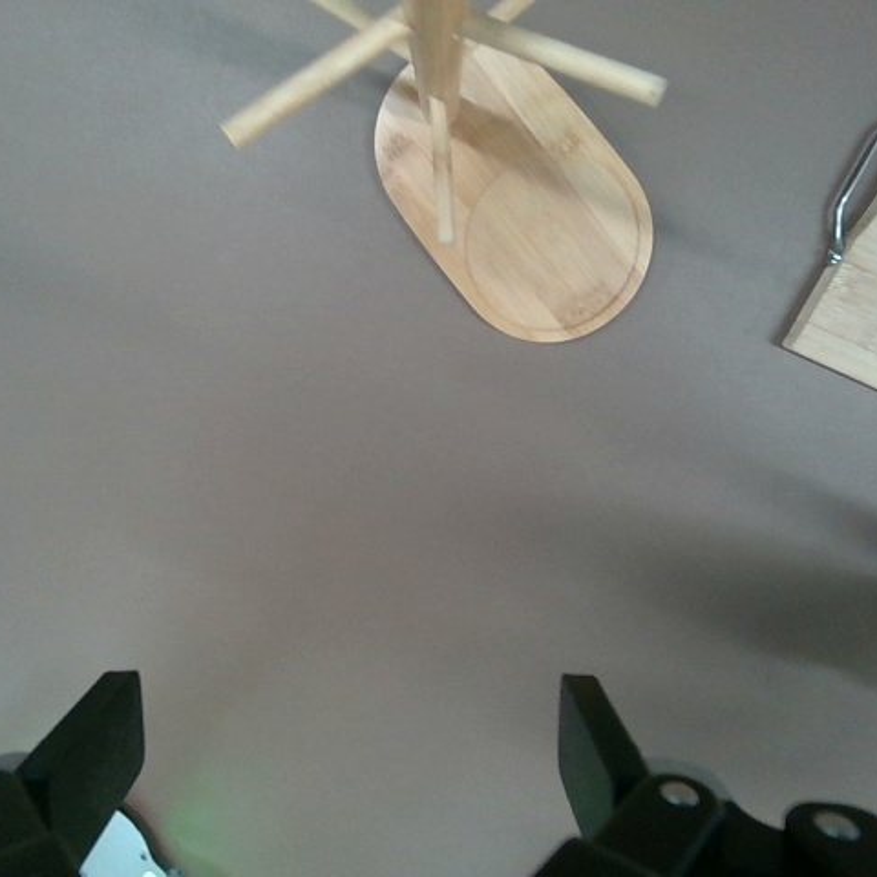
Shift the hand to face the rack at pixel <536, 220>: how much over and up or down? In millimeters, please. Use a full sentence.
The alignment correction needed for the rack at pixel <536, 220> in the tool frame is 107 mm right and 189 mm up.

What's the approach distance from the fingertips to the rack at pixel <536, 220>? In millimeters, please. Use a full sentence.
Along the gripper's pointing direction, the rack at pixel <536, 220> lies ahead of the fingertips by 341 mm.

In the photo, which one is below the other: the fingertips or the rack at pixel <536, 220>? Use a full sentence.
The fingertips appear below the rack at pixel <536, 220> in the photo.

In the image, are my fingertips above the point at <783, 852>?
Yes.

